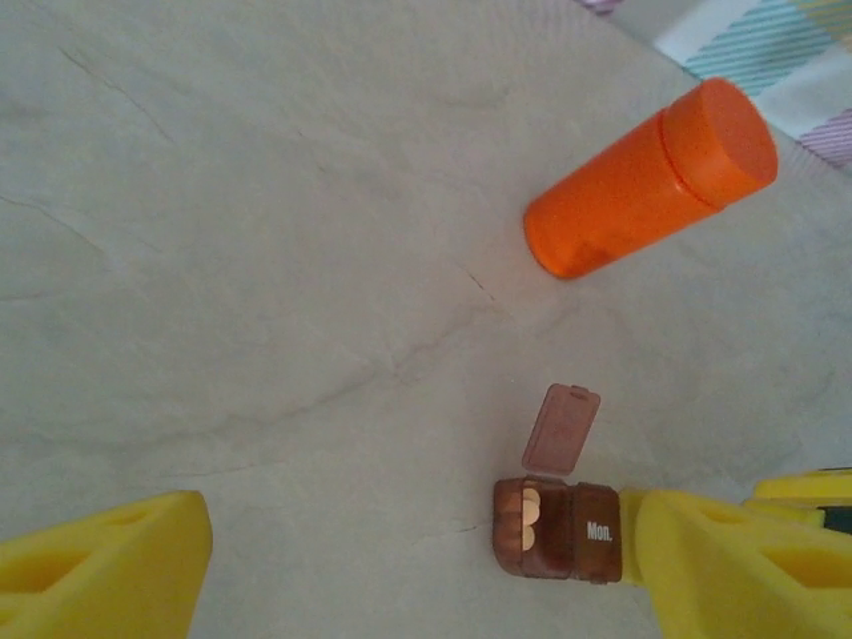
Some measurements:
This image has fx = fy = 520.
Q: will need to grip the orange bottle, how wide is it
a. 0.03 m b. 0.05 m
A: b
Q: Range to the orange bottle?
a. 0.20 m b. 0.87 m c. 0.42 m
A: a
